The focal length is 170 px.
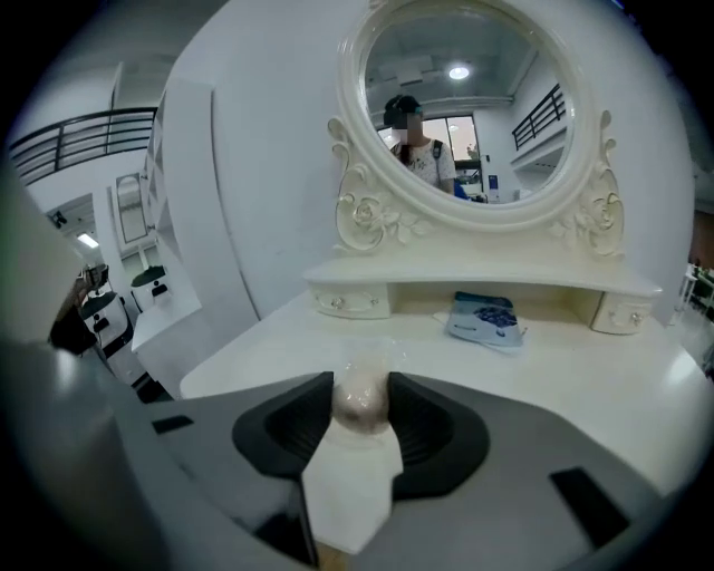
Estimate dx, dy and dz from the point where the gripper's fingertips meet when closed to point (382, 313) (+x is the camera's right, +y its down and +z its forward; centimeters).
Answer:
(4.8, -0.6, 19.8)

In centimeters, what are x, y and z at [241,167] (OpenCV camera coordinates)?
(-44.8, -45.9, 48.1)

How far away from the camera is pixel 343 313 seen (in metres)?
0.324

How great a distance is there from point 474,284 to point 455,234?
10.9cm

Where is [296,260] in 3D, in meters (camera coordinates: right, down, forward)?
(-0.216, -0.096, 0.550)

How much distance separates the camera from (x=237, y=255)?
0.717m

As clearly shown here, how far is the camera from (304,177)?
0.405 meters

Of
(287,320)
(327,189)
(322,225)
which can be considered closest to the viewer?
(287,320)

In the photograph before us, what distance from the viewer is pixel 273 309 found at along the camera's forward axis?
2.460 ft

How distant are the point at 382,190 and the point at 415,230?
0.347 feet

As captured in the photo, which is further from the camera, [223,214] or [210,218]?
[223,214]

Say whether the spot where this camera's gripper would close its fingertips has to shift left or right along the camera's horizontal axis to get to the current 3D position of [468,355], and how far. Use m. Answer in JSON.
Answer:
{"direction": "right", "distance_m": 0.154}

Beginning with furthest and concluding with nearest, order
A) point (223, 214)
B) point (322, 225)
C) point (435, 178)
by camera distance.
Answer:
point (223, 214), point (322, 225), point (435, 178)

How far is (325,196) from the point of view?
40.7 cm

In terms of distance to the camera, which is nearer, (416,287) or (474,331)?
(474,331)

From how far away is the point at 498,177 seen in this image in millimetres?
226

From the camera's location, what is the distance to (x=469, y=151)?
0.229 metres

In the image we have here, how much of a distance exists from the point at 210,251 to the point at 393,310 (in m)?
0.819

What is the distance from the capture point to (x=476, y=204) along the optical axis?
0.254m

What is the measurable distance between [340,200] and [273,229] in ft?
1.024

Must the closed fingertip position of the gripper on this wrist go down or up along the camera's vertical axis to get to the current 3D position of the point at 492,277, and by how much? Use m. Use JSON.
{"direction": "up", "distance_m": 0.069}

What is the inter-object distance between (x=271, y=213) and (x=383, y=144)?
422 millimetres

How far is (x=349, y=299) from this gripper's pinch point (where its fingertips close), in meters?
0.200

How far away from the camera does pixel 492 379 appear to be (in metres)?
0.154

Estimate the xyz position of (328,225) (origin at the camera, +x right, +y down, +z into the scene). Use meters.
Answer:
(-0.085, -0.171, 0.441)

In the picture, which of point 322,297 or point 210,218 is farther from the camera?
point 210,218

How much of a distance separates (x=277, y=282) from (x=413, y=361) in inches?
24.13
